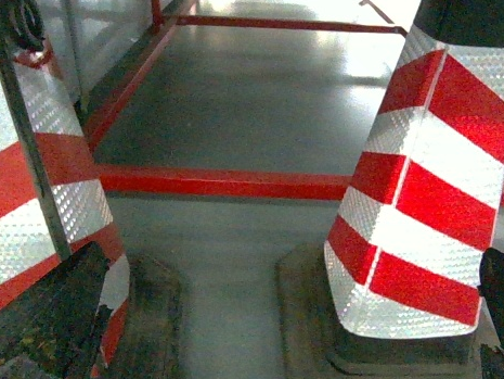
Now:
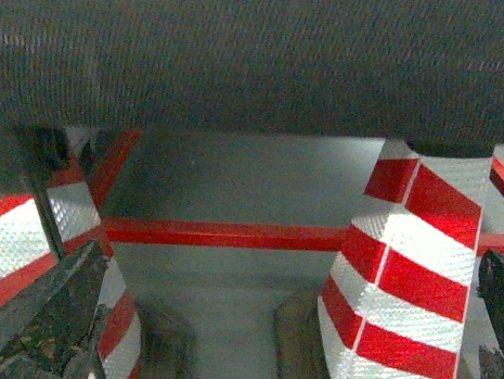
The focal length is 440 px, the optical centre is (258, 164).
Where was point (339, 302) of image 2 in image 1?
[350, 237]
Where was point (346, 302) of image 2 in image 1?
[358, 234]
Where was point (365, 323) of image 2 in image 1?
[380, 252]
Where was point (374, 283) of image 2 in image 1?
[391, 205]
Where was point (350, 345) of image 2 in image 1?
[362, 281]
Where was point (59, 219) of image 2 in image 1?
[29, 105]
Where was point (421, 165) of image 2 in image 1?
[447, 57]
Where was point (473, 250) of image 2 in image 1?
[502, 166]
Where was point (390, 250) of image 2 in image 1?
[411, 163]
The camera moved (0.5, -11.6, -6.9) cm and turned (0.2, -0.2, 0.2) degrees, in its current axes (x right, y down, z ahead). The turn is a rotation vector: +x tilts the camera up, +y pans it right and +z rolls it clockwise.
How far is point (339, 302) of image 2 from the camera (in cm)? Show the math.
Match in image 1: (350, 237)
Lens distortion: small
Without the rotation = (350, 237) rotated by (-0.2, 0.2, -0.2) degrees = (352, 238)
Parallax in y = 238 - 302 = -64 px
Pixels from centre = 238 - 164 = 74 px
Depth = (focal length * move down - pixels from centre * move ahead) / parallax = (440 * (-11.6) - 74 * (-6.9)) / (-64) = (-5104 - (-510.6)) / (-64) = -4593.4 / (-64) = 71.8 cm
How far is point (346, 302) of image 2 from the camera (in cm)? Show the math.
Match in image 1: (358, 234)
Lens distortion: small
Without the rotation = (358, 234) rotated by (-0.2, 0.2, -0.2) degrees = (360, 235)
Parallax in y = 235 - 302 = -67 px
Pixels from centre = 235 - 164 = 71 px
Depth = (focal length * move down - pixels from centre * move ahead) / parallax = (440 * (-11.6) - 71 * (-6.9)) / (-67) = (-5104 - (-489.9)) / (-67) = -4614.1 / (-67) = 68.9 cm
